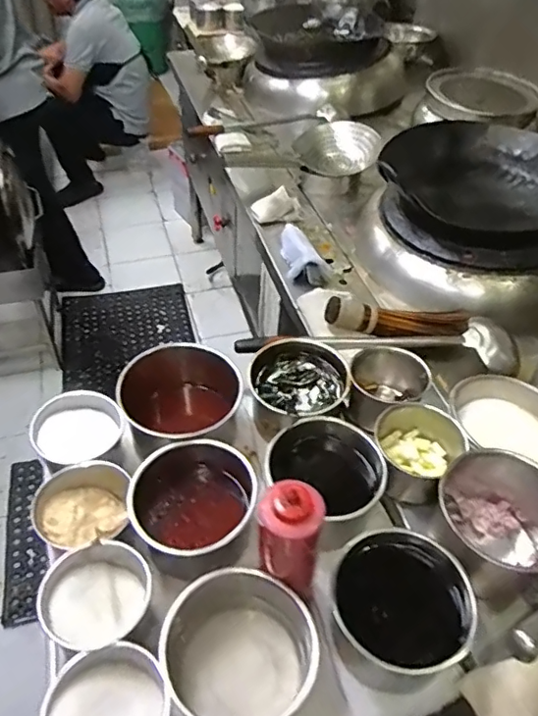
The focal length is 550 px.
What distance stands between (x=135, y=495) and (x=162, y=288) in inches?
69.91

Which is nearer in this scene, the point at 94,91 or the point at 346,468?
the point at 346,468

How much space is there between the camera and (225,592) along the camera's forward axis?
2.146 ft

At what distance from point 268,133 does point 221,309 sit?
89.4cm

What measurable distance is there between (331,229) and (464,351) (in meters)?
0.500

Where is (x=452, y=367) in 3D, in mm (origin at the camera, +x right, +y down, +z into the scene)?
(328, 17, 982)

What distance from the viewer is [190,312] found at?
2317mm

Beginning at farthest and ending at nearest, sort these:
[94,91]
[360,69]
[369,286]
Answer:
[94,91] → [360,69] → [369,286]

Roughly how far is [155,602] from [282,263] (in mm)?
717

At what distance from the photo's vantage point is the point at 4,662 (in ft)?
4.474

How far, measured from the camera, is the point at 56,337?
6.963 ft

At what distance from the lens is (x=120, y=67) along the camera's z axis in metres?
2.469

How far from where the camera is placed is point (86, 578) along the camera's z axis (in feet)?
2.141

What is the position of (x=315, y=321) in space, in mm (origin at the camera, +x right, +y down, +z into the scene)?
(85, -67, 1002)

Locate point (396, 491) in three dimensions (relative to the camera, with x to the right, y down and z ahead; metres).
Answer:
(0.178, 0.187, 0.767)

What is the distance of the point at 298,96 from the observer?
175.1 cm

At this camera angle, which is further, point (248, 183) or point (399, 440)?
point (248, 183)

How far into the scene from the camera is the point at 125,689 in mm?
570

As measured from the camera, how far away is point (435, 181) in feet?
3.944

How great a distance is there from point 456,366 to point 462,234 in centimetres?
28.9

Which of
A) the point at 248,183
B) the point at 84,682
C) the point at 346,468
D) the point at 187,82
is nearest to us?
the point at 84,682

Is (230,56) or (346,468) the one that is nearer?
(346,468)

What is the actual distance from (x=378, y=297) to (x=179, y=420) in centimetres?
52.3
